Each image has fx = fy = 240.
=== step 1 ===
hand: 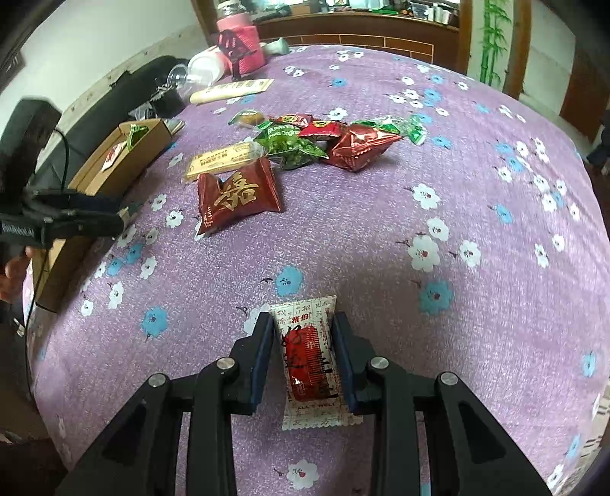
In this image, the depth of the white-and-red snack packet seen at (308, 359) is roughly 9.8 cm.
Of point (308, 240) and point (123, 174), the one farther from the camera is point (123, 174).
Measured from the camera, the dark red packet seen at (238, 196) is 15.4 cm away.
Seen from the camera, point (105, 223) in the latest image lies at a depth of 13.2 cm.
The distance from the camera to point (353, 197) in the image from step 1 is 16.5 cm.
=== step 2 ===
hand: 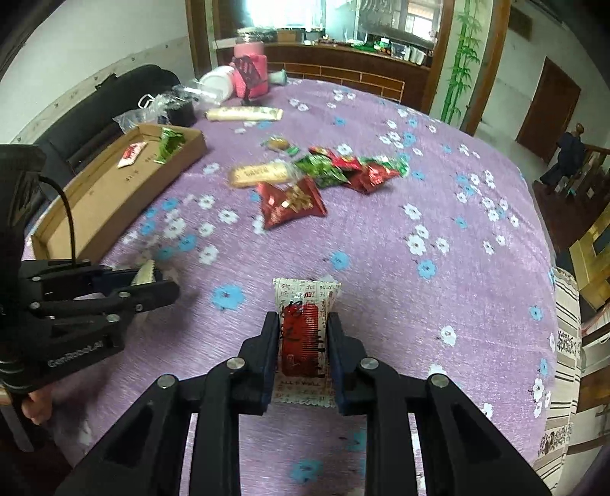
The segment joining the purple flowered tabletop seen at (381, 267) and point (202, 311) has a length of 16.6 cm.
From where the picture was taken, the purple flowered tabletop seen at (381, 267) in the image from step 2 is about 21.2 cm away.
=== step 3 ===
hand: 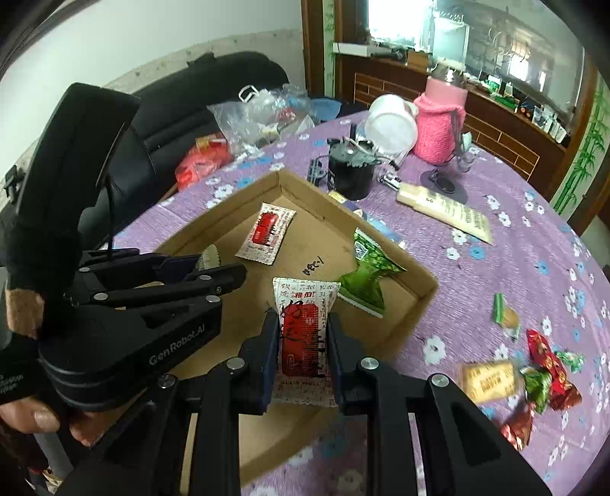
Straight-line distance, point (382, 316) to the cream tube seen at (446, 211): 15.9 cm.
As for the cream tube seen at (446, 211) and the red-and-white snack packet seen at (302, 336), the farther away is the cream tube.
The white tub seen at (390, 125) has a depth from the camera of 28.8 cm.
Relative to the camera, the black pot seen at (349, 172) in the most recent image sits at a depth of 24.8 cm.
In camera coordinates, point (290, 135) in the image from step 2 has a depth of 34.0 cm.
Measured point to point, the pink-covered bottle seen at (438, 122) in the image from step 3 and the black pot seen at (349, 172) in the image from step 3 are 18.6 cm apart.
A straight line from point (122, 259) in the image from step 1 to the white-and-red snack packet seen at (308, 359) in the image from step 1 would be 20.0 cm long.
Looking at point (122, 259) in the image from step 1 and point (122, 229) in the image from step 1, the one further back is point (122, 259) in the image from step 1.
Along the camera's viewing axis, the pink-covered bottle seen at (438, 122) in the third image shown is 26.5 cm out.
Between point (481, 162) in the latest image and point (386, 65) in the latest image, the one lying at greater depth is point (386, 65) in the latest image.
